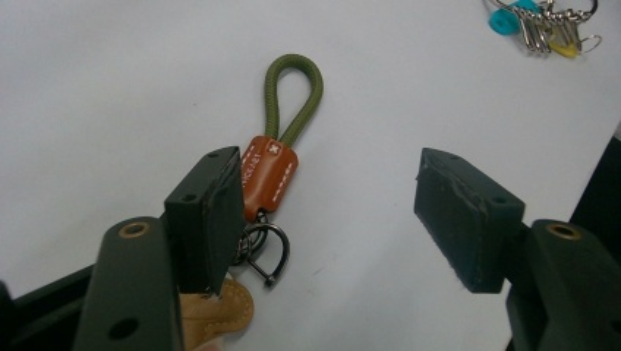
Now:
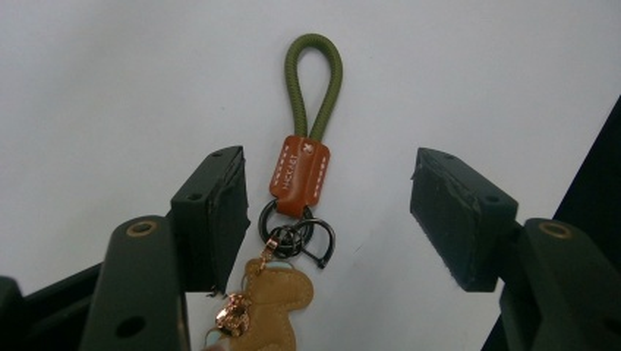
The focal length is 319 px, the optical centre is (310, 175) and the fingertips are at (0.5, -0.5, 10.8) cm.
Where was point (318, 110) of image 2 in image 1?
[293, 119]
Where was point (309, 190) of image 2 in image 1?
[269, 193]
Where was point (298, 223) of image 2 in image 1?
[249, 227]
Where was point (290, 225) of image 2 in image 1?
[243, 230]
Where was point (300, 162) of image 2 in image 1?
[263, 162]
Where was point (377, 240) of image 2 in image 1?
[340, 264]
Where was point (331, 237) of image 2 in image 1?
[285, 248]
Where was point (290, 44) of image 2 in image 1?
[272, 61]
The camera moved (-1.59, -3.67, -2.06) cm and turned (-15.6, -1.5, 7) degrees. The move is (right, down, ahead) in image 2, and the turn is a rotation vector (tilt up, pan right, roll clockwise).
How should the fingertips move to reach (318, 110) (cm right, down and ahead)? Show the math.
Match in image 1: (293, 119)
Lens distortion: small
With the camera's turn undone = (293, 119) rotated by (15.6, 1.5, -7) degrees = (287, 25)
Disparity in y = 25 - 110 = -85 px
Pixels from centre = 25 - 175 = -150 px
Depth = (focal length · move down - pixels from centre · move ahead) / disparity = (319 · (-3.67) - (-150) · (-2.06)) / (-85) = (-1170.73 - 309) / (-85) = -1479.73 / (-85) = 17.4 cm
Right of the camera = (x - centre x) · depth / focal length = (318 - 310) · 17.4 / 319 = 0.4 cm
Down from the camera = (y - centre y) · depth / focal length = (110 - 175) · 17.4 / 319 = -3.5 cm
Offset = (right, down, depth) - fingertips = (0.4, -3.5, 17.4) - (0.5, -0.5, 10.8) = (-0.1, -3.0, 6.6) cm
If I closed now, would that point be between the fingertips? no
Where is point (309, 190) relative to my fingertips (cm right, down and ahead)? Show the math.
Match in image 1: (269, 193)
Lens distortion: small
With the camera's turn undone = (269, 193) rotated by (15.6, 1.5, -7) degrees = (274, 110)
Disparity in y = 110 - 190 = -80 px
Pixels from centre = 110 - 175 = -65 px
Depth = (focal length · move down - pixels from centre · move ahead) / disparity = (319 · (-3.67) - (-65) · (-2.06)) / (-80) = (-1170.73 - 133.9) / (-80) = -1304.63 / (-80) = 16.3 cm
Right of the camera = (x - centre x) · depth / focal length = (309 - 310) · 16.3 / 319 = -0.1 cm
Down from the camera = (y - centre y) · depth / focal length = (190 - 175) · 16.3 / 319 = 0.8 cm
Offset = (right, down, depth) - fingertips = (-0.1, 0.8, 16.3) - (0.5, -0.5, 10.8) = (-0.6, 1.3, 5.5) cm
If I closed now, would that point be between the fingertips? no
